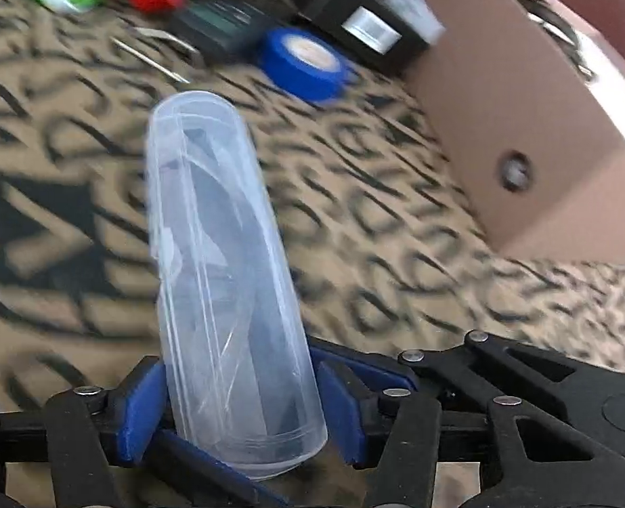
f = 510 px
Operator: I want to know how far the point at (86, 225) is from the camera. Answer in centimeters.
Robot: approximately 17.8 centimeters
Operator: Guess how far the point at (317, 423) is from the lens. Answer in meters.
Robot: approximately 0.139 meters
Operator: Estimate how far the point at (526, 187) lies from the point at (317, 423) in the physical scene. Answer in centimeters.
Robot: approximately 22.7 centimeters
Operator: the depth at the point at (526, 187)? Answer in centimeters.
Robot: approximately 29.9 centimeters
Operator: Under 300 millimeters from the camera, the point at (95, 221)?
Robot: yes
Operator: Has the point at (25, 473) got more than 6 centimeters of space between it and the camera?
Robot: yes
